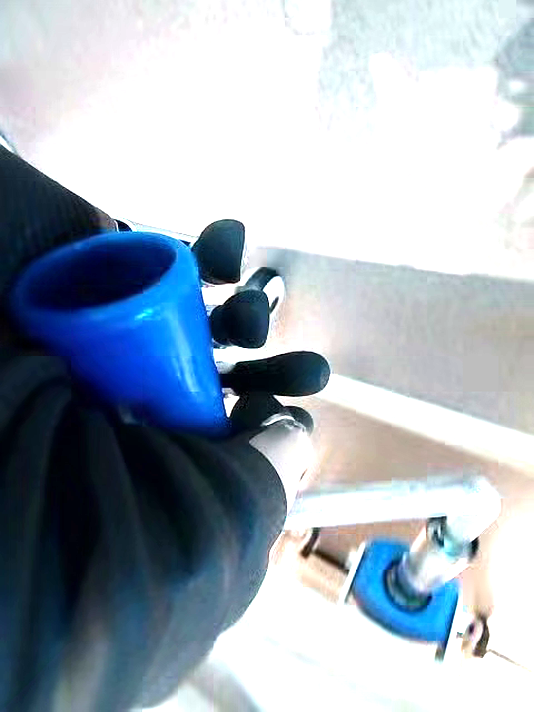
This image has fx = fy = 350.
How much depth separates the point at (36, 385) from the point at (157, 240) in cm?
2.1 centimetres.

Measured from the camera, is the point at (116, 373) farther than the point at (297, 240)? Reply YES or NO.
NO.

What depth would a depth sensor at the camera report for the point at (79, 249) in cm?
7.2 centimetres.

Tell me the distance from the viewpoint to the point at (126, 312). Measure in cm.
6.5 centimetres.

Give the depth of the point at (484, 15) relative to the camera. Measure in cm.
33.7 centimetres.

